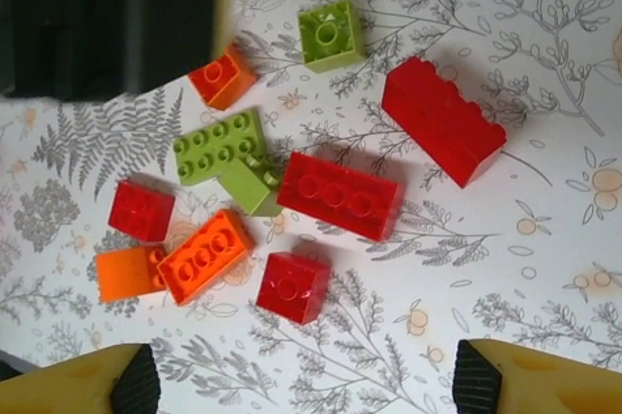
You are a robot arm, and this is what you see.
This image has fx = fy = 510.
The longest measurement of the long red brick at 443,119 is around 6.6 centimetres.
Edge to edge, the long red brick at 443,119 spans 3.4 centimetres.
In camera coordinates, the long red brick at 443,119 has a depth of 24.4 centimetres.
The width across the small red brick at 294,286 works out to 3.6 centimetres.
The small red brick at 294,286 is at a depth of 27.9 centimetres.
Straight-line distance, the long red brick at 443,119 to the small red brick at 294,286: 11.9 centimetres.
